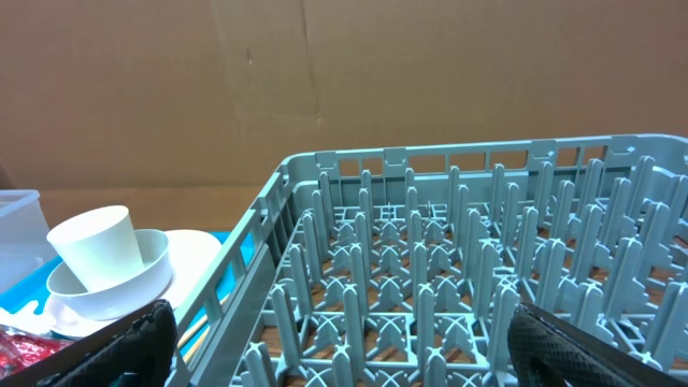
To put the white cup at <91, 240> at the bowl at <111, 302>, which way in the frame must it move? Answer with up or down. down
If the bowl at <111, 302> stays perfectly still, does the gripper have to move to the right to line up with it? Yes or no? no
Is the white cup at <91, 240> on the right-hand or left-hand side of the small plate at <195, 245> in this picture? left
